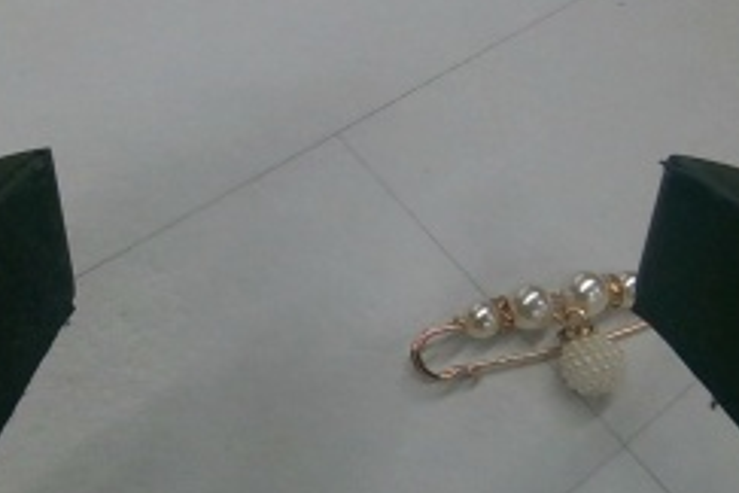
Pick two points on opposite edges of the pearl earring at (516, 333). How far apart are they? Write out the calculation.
Actual size ~ 4.5 cm
Endpoints: (421, 333), (637, 333)
Apparent size = 637 - 421 = 216 px
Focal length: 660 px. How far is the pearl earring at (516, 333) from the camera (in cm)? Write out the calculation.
Depth = focal length * actual size / apparent size = 660 * 4.5 / 216 = 13.8 cm
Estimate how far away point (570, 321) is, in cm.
13.4
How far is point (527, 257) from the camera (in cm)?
14.7
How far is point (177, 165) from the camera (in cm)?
16.0
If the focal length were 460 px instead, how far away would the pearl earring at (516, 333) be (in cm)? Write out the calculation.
Depth = focal length * actual size / apparent size = 460 * 4.5 / 216 = 9.6 cm
